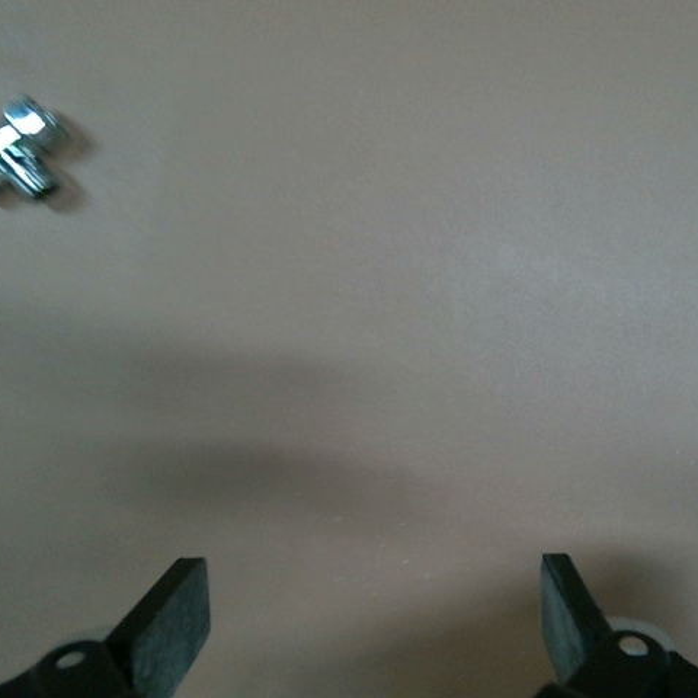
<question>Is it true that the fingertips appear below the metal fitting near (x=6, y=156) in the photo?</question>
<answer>Yes</answer>
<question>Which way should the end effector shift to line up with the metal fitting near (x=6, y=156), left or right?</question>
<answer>Left</answer>
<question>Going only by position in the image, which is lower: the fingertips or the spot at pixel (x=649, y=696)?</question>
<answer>The spot at pixel (x=649, y=696)</answer>
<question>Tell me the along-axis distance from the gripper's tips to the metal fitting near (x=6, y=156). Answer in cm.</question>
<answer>Approximately 13.1 centimeters</answer>
